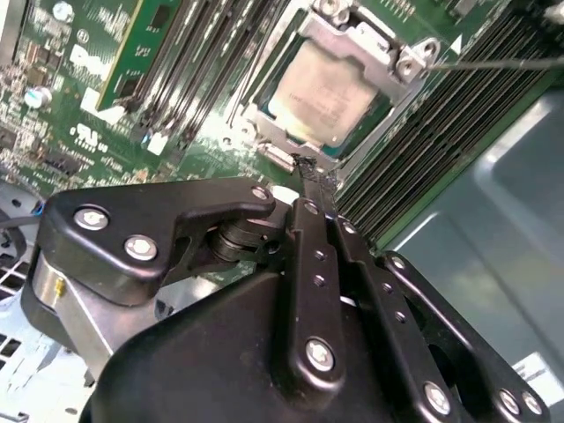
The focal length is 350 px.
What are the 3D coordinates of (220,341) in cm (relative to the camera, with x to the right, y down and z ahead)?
(-1.1, 2.4, 6.4)

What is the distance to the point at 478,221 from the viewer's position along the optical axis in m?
0.17

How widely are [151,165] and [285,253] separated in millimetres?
129

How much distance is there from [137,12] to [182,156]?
78mm

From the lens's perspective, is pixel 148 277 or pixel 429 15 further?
pixel 429 15

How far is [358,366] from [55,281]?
0.07 metres

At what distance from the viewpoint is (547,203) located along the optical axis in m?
0.15

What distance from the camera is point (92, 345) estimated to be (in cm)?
6.4

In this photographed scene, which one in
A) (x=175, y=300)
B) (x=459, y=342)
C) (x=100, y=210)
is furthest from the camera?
(x=175, y=300)

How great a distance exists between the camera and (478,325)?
0.14m

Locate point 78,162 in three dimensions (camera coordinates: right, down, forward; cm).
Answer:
(-11.4, -2.7, 19.6)

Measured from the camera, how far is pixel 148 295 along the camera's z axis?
0.231 ft

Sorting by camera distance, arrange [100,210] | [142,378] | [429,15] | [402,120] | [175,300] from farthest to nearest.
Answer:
1. [175,300]
2. [402,120]
3. [429,15]
4. [100,210]
5. [142,378]

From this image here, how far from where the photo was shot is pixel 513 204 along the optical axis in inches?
6.38

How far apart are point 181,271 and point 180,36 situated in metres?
0.12

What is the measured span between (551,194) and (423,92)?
2.88 inches

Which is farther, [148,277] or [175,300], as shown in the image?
[175,300]

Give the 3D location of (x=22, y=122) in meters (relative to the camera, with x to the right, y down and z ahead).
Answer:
(-0.138, -0.046, 0.185)

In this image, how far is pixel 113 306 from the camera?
0.224 feet

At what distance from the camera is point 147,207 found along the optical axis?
0.08 metres

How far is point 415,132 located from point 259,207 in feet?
0.38

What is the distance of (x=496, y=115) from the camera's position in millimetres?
179
